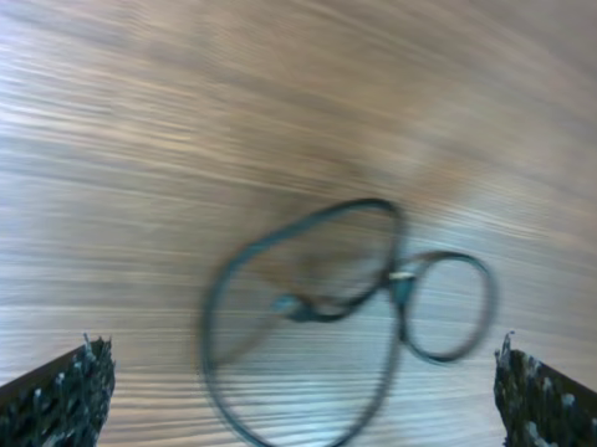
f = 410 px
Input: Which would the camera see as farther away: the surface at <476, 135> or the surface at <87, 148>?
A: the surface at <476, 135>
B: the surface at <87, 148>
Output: A
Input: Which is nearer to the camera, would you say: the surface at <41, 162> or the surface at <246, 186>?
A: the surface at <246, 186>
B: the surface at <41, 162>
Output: B
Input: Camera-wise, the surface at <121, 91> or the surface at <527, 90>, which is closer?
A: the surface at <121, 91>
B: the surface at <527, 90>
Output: A
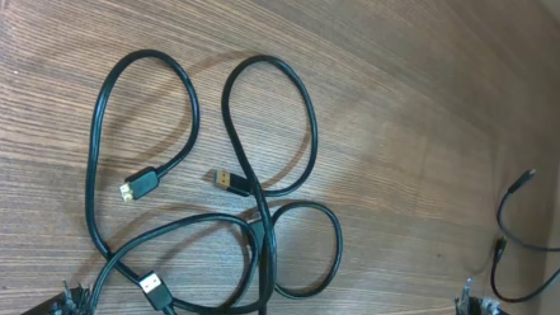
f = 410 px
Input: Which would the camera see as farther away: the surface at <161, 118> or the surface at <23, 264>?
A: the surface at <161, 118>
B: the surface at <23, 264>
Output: A
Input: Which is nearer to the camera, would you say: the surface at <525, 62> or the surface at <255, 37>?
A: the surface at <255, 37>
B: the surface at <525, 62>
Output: A
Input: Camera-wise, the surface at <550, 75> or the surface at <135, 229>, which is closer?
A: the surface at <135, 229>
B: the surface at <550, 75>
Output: A
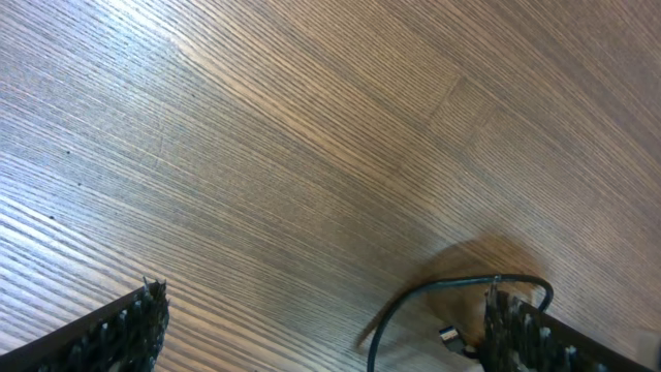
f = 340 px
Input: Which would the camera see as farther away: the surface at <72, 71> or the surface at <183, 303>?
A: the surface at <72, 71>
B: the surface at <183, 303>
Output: B
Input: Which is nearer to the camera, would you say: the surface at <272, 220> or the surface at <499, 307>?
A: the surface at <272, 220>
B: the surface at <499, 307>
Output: B
